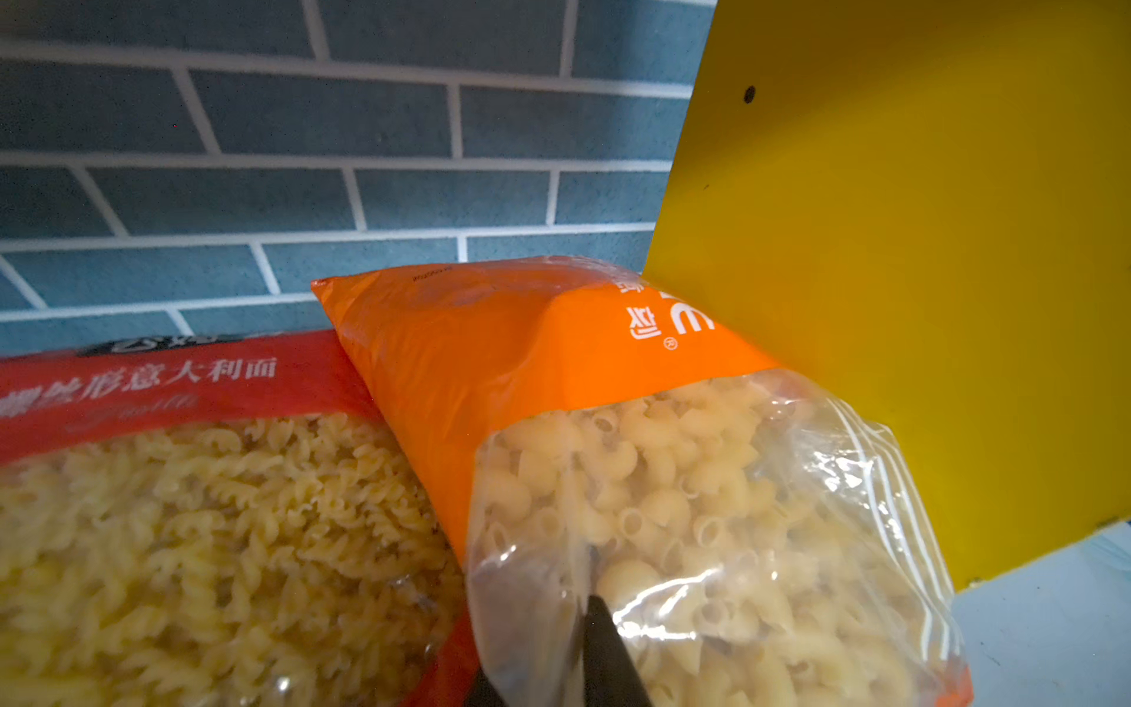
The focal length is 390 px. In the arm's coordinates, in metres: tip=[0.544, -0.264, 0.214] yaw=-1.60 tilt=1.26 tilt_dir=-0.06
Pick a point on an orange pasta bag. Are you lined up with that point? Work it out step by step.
Orange pasta bag: pixel (642, 469)
Spot straight below the gripper: (546, 616)
Error right in the image: about 0.026 m
Error up in the image: about 0.035 m
Image right, in the arm's axes = (cos(yaw), sin(yaw)) = (cos(-1.60), sin(-1.60)) = (-0.029, -1.000)
Image up, in the arm's axes = (-sin(yaw), cos(yaw)) = (1.000, -0.029)
Move = error right * image right + error up * image up = 0.026 * (-0.029, -1.000) + 0.035 * (1.000, -0.029) = (0.034, -0.027) m
Goal = tip + move = (0.544, -0.264) + (0.034, -0.027) = (0.578, -0.291) m
Length of the move = sqrt(0.034^2 + (-0.027)^2) = 0.043 m
Lined up (within 0.02 m)? 0.043 >= 0.02, so no
